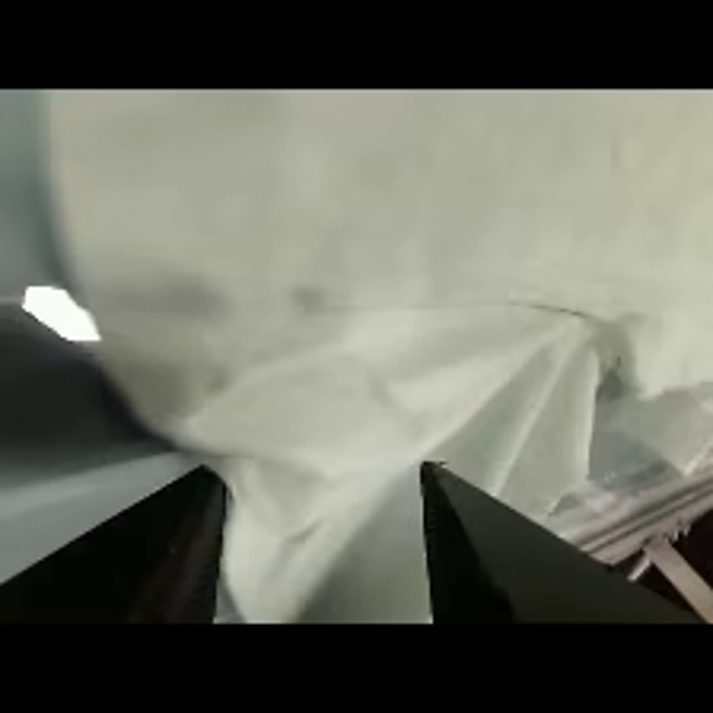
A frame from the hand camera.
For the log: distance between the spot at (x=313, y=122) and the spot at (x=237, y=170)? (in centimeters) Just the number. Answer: 1.6
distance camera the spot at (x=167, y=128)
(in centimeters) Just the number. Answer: 11.6
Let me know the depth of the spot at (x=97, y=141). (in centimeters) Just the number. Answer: 11.1
